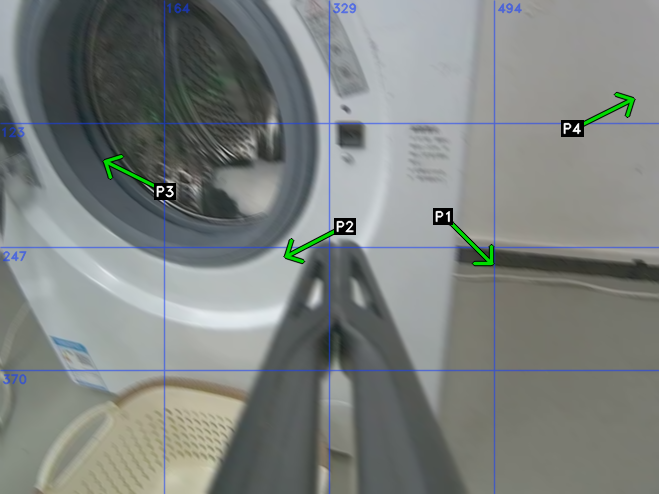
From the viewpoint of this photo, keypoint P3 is 0.532 m away.
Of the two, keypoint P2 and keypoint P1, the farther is keypoint P1.
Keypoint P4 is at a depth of 0.708 m.
